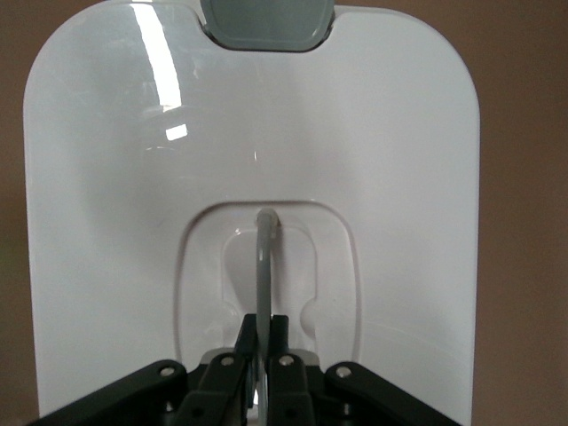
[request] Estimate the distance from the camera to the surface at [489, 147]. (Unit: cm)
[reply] Its depth is about 42.8 cm.
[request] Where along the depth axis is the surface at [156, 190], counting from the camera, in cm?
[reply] Roughly 16.9 cm.
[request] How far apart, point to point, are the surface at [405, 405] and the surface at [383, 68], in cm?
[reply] Close to 14.5 cm.
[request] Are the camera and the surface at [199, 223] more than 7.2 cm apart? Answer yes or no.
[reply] yes
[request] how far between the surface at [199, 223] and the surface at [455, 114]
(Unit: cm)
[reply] Close to 13.9 cm.
